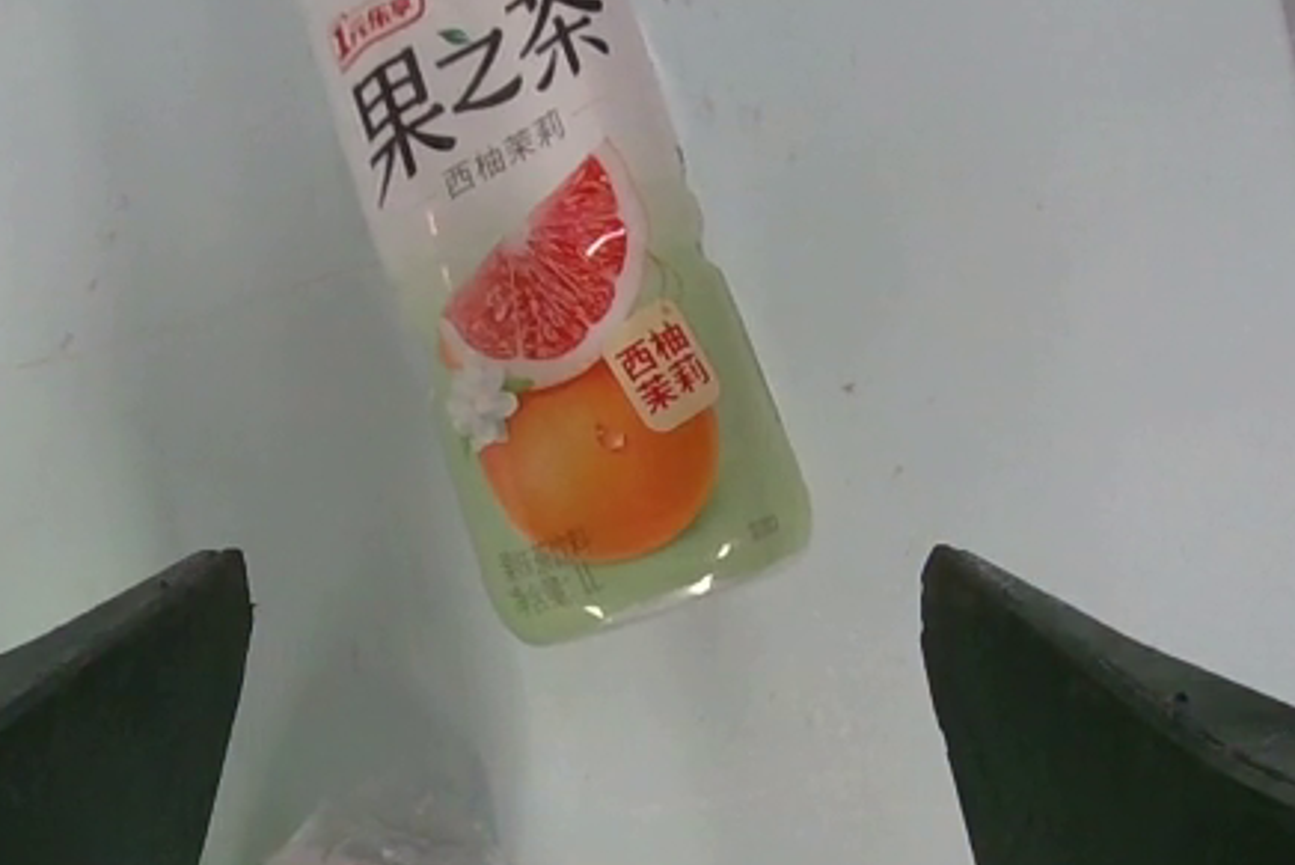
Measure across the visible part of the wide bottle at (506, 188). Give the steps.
Actual span ≈ 7.2 cm
Endpoints: (373, 236), (672, 129)
Span in the image = √((672 − 373)² + (236 − 129)²) = 318 px
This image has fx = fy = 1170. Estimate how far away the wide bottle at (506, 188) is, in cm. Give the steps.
Distance from the camera = focal length × actual span / span in the image = 1170 × 7.2 / 318 = 26.5 cm
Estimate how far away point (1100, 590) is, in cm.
32.5
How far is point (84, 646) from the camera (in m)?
0.108
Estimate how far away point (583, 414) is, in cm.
25.4
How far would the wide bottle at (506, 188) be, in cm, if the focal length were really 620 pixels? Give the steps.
Distance from the camera = focal length × actual span / span in the image = 620 × 7.2 / 318 = 14.0 cm
